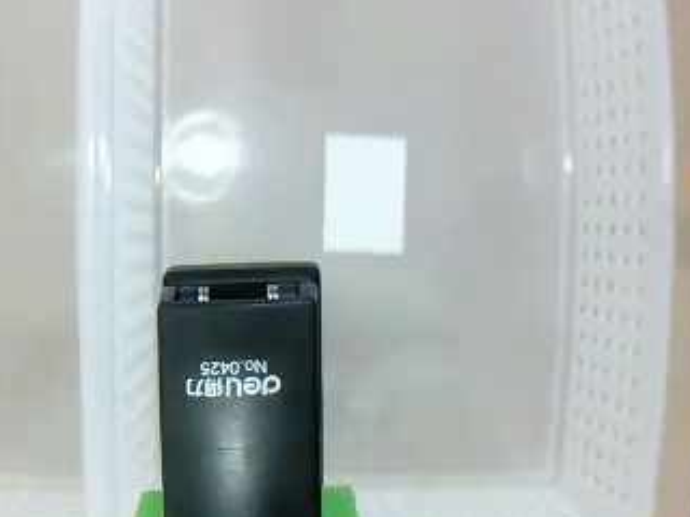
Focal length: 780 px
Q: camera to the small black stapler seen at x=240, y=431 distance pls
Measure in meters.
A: 0.121 m.
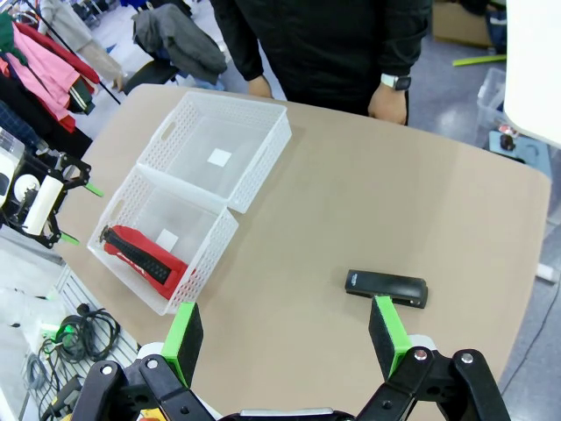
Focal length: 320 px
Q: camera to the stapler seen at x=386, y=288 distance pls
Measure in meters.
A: 0.401 m.
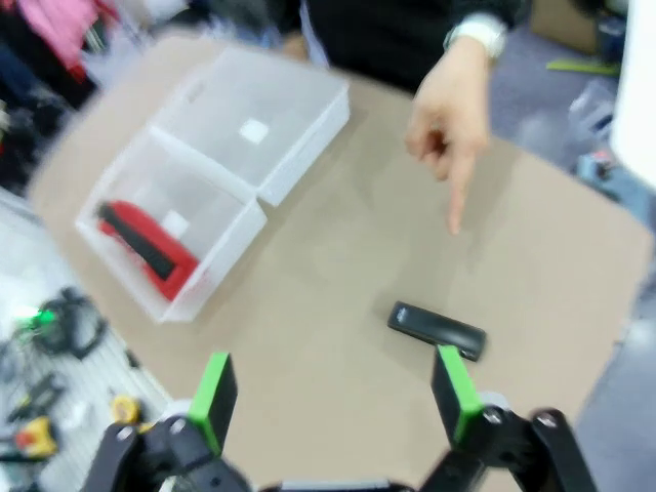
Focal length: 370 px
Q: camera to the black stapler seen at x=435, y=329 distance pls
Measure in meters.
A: 0.391 m.
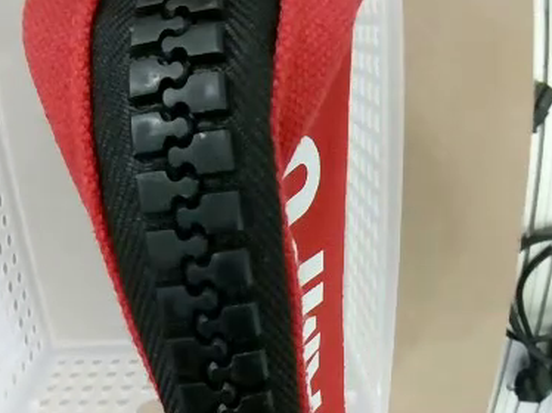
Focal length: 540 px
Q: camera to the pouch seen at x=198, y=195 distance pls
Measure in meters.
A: 0.065 m.
